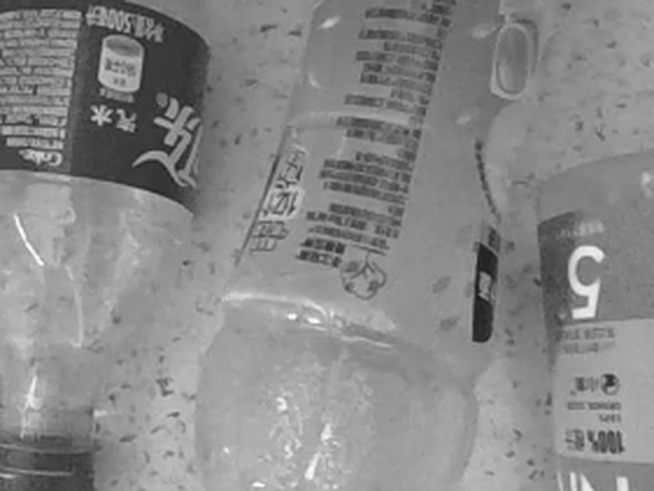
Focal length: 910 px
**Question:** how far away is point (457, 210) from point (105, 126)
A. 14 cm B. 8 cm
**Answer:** B.

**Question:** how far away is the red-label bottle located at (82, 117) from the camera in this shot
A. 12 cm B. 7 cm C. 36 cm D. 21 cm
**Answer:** D.

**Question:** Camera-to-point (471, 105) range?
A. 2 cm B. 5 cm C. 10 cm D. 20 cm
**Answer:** D.

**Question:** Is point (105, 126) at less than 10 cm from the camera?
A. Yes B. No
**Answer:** B.

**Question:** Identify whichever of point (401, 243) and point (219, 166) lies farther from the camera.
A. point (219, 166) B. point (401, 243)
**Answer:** A.

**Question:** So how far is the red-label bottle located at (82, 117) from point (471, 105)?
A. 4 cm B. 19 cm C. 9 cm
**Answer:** C.

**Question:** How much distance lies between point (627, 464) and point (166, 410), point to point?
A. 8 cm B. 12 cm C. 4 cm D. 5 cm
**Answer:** B.

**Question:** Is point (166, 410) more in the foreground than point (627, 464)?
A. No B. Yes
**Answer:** A.

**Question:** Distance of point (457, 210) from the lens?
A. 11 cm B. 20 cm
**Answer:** B.

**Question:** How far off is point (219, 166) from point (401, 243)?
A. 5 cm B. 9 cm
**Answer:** B.

